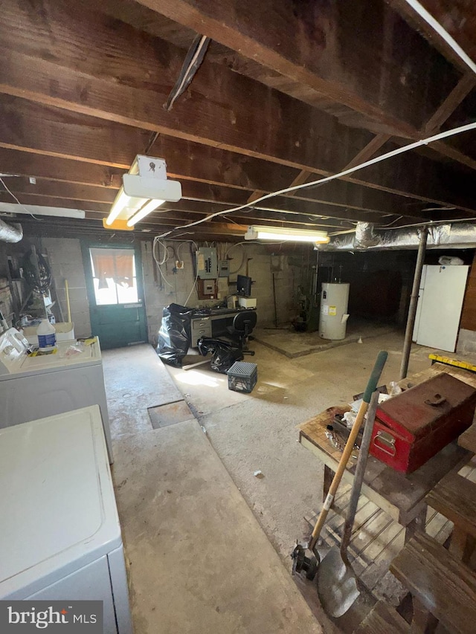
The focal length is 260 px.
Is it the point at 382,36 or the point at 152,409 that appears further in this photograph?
the point at 152,409

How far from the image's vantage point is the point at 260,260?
6004 mm

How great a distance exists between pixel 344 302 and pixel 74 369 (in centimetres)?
483

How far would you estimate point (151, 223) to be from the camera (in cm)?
304

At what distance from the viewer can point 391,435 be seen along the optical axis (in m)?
1.20

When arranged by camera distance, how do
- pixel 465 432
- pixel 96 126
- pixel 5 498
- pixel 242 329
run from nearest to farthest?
1. pixel 5 498
2. pixel 96 126
3. pixel 465 432
4. pixel 242 329

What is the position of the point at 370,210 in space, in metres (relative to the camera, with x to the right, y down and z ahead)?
(1.14, -0.92, 2.21)

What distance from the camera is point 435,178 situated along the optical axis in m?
1.79

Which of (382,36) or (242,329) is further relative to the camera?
(242,329)

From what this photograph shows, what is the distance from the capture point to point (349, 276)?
25.6 feet

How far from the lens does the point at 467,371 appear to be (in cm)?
242

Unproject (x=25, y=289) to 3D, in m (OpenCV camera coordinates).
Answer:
(-3.09, -0.40, 3.74)

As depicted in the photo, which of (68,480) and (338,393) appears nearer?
(68,480)

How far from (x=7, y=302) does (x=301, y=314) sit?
203 inches

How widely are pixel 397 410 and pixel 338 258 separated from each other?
7028mm

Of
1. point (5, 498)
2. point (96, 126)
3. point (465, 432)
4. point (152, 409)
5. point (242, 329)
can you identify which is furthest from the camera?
point (242, 329)

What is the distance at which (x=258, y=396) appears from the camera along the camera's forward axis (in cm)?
330

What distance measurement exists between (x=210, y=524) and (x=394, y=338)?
536 cm

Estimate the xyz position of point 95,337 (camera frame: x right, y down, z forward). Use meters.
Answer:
(-1.35, 0.20, 2.43)

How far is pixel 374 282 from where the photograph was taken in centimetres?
714

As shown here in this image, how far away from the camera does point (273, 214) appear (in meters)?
2.71

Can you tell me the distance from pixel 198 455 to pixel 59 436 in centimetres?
139

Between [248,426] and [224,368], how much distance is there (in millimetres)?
1374
